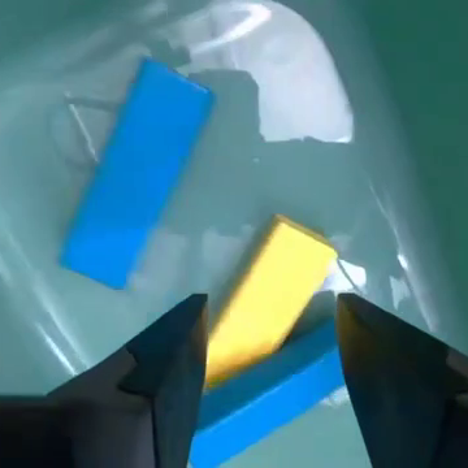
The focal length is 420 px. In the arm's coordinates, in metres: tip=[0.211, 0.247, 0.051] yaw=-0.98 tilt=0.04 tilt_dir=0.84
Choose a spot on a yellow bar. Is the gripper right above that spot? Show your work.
Yellow bar: pixel (269, 300)
Where the gripper would land: (263, 249)
Error right in the image: about 0.002 m
Error up in the image: about -0.020 m
Image right, in the arm's axes = (cos(yaw), sin(yaw)) = (cos(-0.98), sin(-0.98)) = (0.557, -0.830)
Image up, in the arm's axes = (-sin(yaw), cos(yaw)) = (0.830, 0.557)
Move = error right * image right + error up * image up = 0.002 * (0.557, -0.830) + (-0.020) * (0.830, 0.557) = (-0.015, -0.013) m
Target = tip + move = (0.211, 0.247) + (-0.015, -0.013) = (0.196, 0.234) m
Length of the move = sqrt((-0.015)^2 + (-0.013)^2) = 0.01985 m
Lined up (within 0.02 m)? 0.01985 < 0.02, so yes
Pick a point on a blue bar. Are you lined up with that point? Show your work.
Blue bar: pixel (137, 191)
Where the gripper would land: (263, 249)
Error right in the image: about -0.042 m
Error up in the image: about 0.021 m
Image right, in the arm's axes = (cos(yaw), sin(yaw)) = (cos(-0.98), sin(-0.98)) = (0.557, -0.830)
Image up, in the arm's axes = (-sin(yaw), cos(yaw)) = (0.830, 0.557)
Move = error right * image right + error up * image up = -0.042 * (0.557, -0.830) + 0.021 * (0.830, 0.557) = (-0.006, 0.047) m
Target = tip + move = (0.211, 0.247) + (-0.006, 0.047) = (0.205, 0.294) m
Length of the move = sqrt((-0.006)^2 + 0.047^2) = 0.047 m
Lined up (within 0.02 m)? 0.047 >= 0.02, so no
